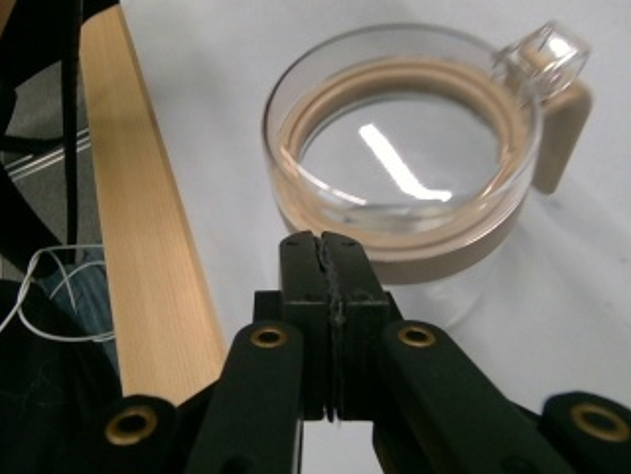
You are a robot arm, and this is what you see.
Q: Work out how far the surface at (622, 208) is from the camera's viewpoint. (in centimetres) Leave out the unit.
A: 21.1
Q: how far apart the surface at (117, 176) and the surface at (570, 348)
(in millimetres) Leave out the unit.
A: 287
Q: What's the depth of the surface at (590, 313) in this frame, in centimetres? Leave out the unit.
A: 19.2
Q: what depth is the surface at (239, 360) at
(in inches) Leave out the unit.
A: 2.5
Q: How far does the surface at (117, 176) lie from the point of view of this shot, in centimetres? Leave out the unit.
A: 29.8
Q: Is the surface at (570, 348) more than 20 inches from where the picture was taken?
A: no
